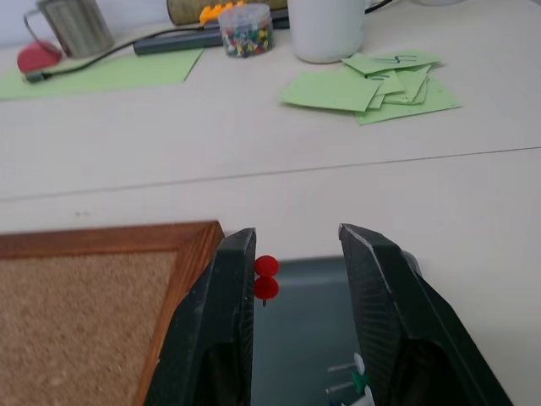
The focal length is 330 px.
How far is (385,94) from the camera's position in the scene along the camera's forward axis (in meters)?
0.284

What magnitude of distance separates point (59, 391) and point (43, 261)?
78mm

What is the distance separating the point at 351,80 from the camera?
304 mm

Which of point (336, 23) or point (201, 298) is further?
point (336, 23)

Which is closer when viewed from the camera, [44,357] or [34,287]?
[44,357]

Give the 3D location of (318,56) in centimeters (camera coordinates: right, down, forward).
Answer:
(5.3, -15.3, 34.0)

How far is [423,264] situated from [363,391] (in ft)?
0.231

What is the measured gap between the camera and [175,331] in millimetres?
61

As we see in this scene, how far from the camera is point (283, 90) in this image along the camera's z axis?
320mm

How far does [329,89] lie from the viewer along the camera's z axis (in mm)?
299

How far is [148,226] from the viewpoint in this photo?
185 mm

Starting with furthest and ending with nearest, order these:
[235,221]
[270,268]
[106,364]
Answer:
[235,221]
[106,364]
[270,268]

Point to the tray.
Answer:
(299, 339)

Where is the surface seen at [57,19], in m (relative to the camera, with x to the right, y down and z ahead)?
(-0.268, -0.238, 0.423)

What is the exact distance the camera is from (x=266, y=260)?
0.334ft

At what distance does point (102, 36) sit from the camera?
0.460m

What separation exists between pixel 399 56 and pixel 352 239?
1.030 ft

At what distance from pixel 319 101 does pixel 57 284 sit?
232 millimetres
